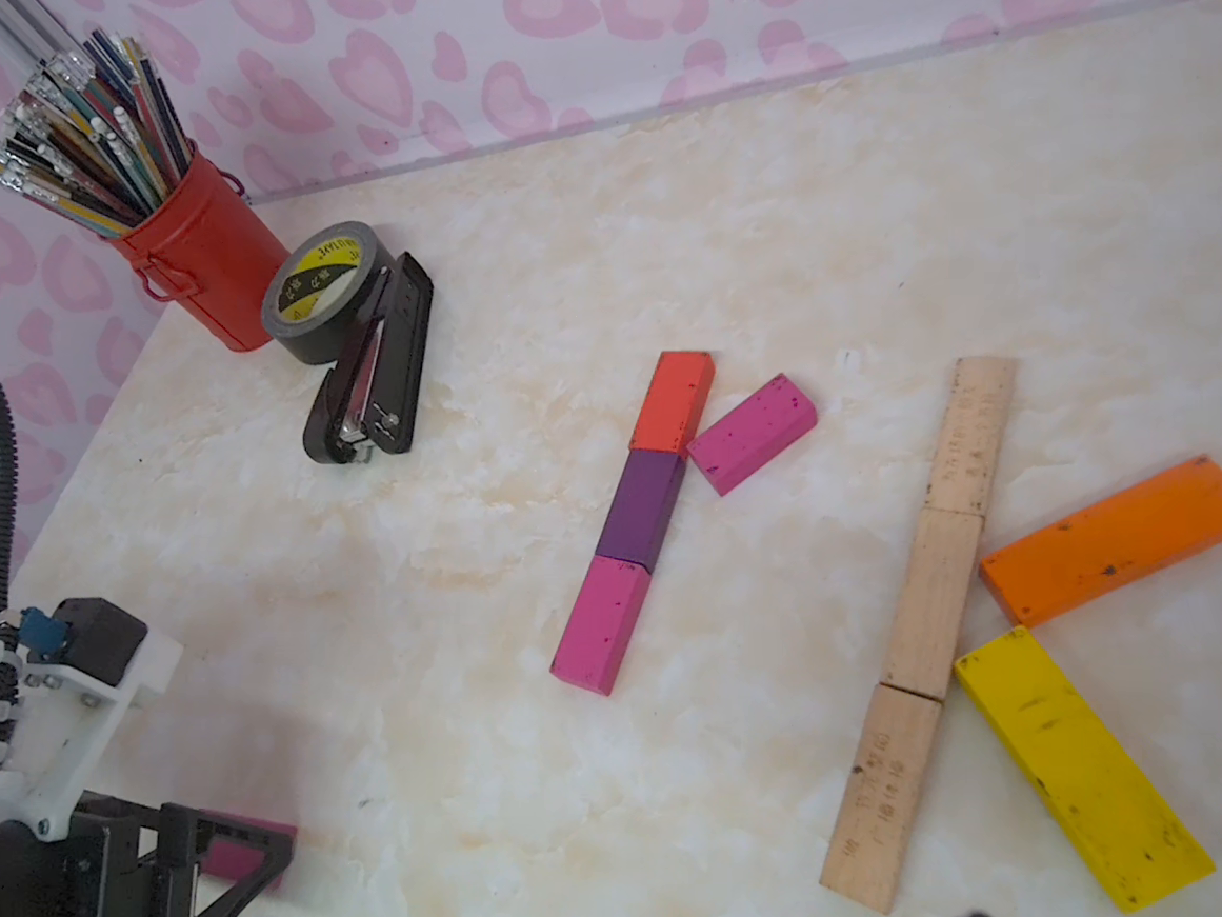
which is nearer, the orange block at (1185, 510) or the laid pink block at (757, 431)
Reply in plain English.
The orange block is nearer the lens.

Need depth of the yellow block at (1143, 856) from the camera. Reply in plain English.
23.0 cm, roughly.

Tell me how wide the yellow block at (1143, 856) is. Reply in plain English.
That'd be about 3.1 cm.

